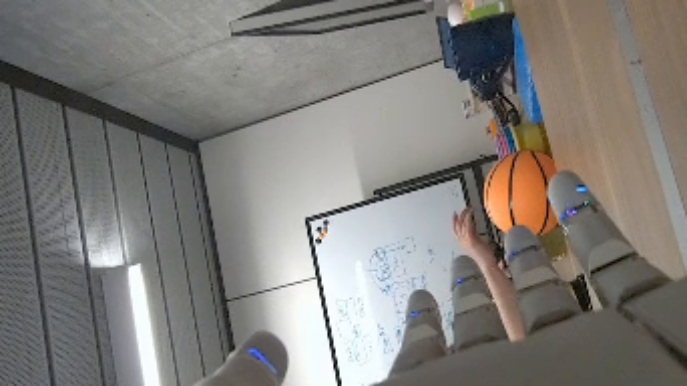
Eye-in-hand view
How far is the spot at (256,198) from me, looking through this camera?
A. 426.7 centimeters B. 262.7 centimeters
B

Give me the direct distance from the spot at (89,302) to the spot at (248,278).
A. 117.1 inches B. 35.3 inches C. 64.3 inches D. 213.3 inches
B

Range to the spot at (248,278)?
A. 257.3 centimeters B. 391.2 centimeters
A

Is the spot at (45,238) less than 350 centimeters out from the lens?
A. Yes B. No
A

